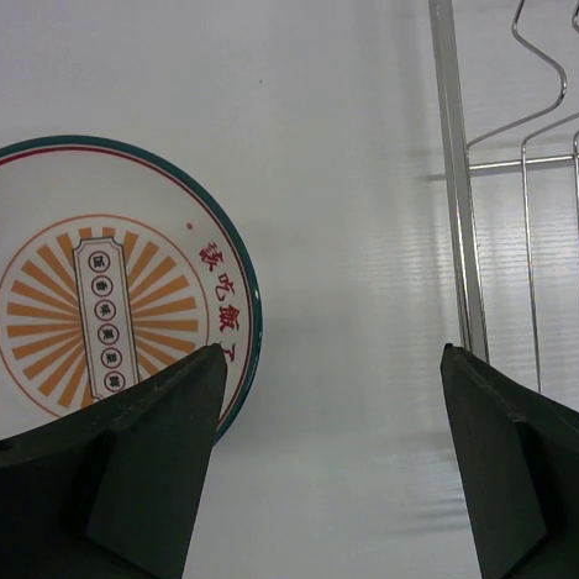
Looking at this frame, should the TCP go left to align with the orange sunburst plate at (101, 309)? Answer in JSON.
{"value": true}
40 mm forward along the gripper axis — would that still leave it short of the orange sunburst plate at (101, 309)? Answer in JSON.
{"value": true}
